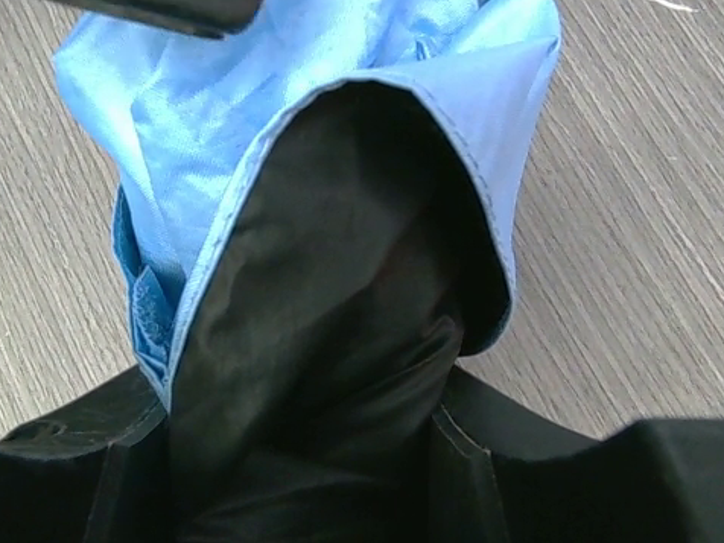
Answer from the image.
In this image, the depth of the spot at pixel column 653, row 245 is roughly 8.9 in.
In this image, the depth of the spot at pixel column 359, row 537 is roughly 3.7 in.
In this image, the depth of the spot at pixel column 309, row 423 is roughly 3.5 in.
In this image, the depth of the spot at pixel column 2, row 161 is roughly 9.2 in.
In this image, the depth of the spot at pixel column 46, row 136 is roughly 9.2 in.
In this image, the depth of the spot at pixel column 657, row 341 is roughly 8.7 in.
